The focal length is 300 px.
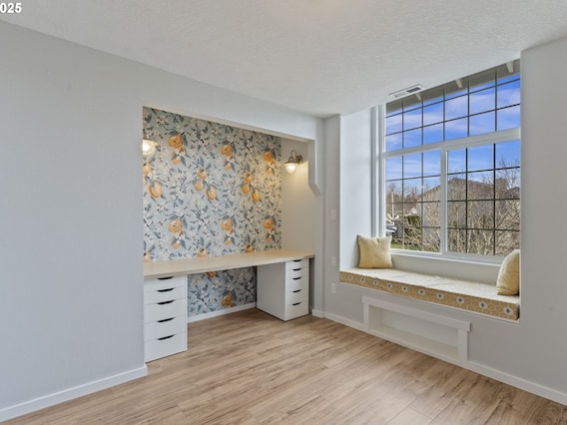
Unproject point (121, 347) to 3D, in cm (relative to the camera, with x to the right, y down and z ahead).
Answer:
(-123, 103, 235)

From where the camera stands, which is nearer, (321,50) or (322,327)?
(321,50)

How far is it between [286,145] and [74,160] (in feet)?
8.69

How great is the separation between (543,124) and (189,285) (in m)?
3.64

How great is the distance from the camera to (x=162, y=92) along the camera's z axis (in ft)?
8.31

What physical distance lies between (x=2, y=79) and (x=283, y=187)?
3011 millimetres

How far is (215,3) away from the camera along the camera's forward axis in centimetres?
172

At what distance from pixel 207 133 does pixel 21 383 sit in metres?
2.74

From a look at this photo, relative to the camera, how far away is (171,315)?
9.10ft

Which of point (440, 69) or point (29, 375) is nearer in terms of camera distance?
point (29, 375)

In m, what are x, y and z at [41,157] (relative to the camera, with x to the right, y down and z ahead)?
(-1.59, -0.37, 2.06)

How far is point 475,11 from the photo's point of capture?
67.4 inches

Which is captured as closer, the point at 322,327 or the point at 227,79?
the point at 227,79

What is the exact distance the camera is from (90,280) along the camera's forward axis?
2.23 metres

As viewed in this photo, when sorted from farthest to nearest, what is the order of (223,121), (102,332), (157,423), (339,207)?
(339,207)
(223,121)
(102,332)
(157,423)

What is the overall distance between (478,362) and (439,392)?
20.2 inches

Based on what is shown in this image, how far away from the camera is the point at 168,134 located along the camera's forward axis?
3395 mm

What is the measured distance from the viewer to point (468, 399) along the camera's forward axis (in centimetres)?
205

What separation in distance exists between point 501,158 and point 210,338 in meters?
3.40

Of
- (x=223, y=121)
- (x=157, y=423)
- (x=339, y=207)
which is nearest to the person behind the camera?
(x=157, y=423)

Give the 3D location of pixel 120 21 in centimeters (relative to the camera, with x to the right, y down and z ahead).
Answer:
(-100, -118, 191)

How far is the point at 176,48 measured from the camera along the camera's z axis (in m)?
2.20

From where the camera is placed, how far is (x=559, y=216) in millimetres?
2003
